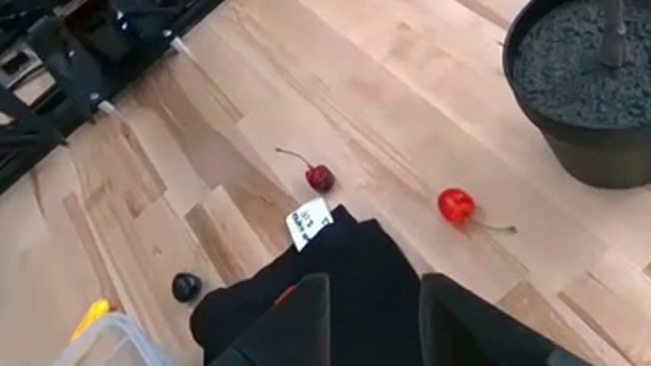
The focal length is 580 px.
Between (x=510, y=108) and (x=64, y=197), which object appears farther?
(x=64, y=197)

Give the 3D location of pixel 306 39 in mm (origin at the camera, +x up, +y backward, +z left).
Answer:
(143, -578, 18)

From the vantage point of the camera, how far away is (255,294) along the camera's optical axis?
0.422 metres

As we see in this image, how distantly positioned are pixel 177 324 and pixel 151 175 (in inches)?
6.72

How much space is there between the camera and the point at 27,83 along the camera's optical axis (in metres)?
0.749

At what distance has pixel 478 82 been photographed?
0.466 metres

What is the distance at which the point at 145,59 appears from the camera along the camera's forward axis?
25.78 inches

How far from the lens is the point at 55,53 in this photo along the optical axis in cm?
46.1

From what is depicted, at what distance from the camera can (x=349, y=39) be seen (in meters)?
0.553

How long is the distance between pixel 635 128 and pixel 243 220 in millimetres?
312

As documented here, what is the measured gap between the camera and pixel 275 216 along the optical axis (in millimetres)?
481

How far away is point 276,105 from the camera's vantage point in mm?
548

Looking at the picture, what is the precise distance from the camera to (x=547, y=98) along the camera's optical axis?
334 mm

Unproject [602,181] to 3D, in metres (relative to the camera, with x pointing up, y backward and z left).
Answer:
(0.001, -0.367, -0.178)

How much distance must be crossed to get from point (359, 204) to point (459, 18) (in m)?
0.194

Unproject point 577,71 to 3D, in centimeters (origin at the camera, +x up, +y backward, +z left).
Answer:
(6.5, -33.5, -14.7)

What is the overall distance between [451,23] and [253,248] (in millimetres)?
262

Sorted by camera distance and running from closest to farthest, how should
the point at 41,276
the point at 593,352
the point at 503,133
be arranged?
the point at 593,352 → the point at 503,133 → the point at 41,276

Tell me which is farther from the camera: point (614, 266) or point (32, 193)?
point (32, 193)

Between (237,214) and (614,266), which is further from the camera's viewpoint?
(237,214)

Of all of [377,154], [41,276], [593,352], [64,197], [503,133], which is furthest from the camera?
[64,197]

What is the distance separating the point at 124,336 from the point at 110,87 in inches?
14.07
